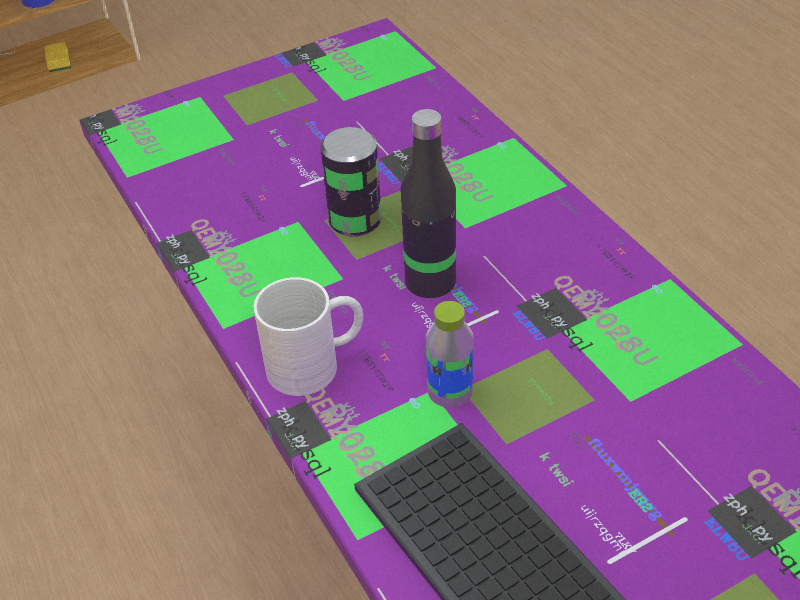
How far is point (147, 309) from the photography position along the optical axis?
2278 mm

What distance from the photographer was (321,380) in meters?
1.144

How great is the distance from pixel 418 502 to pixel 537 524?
0.114m

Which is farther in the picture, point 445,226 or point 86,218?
point 86,218

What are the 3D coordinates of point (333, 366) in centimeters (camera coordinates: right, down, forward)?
(-7.1, 7.1, 115.5)

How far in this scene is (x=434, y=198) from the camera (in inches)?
45.05

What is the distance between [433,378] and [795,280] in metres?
1.411

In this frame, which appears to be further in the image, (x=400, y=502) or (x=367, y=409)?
(x=367, y=409)

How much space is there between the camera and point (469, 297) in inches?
48.95

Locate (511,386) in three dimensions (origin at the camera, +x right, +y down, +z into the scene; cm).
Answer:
(11.9, 9.2, 114.7)

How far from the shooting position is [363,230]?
1316 millimetres

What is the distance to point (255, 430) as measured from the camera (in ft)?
6.686

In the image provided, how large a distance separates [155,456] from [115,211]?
0.740 meters

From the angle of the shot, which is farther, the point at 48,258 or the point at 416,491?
the point at 48,258

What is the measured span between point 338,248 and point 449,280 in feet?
0.512

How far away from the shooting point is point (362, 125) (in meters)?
1.488

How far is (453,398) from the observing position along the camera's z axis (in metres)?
1.119
